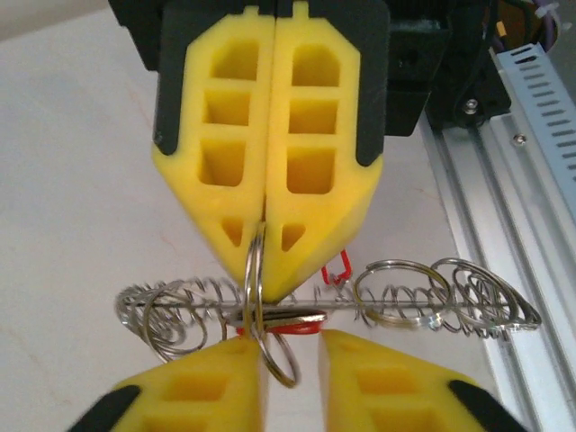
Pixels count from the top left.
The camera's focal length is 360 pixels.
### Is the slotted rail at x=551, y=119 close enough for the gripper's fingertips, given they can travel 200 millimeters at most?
no

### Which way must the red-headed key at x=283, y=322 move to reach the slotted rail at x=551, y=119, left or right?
right

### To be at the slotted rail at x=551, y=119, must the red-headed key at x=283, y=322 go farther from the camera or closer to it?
farther

